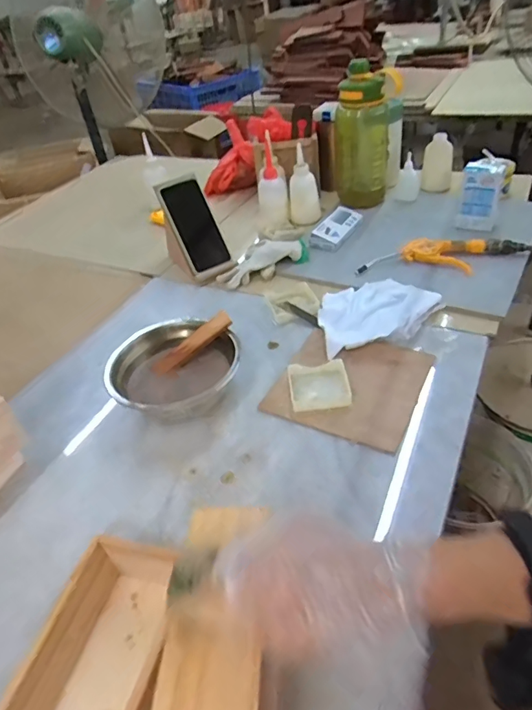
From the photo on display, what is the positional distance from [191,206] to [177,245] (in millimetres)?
78

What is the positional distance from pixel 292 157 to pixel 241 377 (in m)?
0.60

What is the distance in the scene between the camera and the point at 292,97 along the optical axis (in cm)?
210.7

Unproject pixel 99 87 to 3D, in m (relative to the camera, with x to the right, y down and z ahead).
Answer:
(-0.583, -0.936, 1.667)

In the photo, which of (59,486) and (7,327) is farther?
(7,327)

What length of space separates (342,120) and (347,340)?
56.5cm

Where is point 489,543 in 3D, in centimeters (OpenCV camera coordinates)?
(14.2, 12.0, 30.3)

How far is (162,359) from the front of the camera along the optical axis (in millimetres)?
634

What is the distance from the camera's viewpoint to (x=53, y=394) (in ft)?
2.38

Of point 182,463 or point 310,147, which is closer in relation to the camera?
point 182,463

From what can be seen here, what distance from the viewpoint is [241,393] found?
0.65m

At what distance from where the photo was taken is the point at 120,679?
0.39 m

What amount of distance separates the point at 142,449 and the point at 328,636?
0.38m

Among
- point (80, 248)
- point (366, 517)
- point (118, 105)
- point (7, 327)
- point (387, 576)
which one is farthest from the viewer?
point (118, 105)

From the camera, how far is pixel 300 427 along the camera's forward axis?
57.8 centimetres

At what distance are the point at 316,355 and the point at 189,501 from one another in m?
0.28

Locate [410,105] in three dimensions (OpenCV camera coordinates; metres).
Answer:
(0.540, -0.930, 1.780)

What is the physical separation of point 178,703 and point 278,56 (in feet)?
7.79

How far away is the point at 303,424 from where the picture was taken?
58.3 cm

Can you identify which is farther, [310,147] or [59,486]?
[310,147]

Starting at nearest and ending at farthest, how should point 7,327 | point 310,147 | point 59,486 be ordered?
point 59,486 → point 7,327 → point 310,147

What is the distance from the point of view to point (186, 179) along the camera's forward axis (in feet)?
2.94

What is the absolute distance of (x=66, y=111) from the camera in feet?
6.60
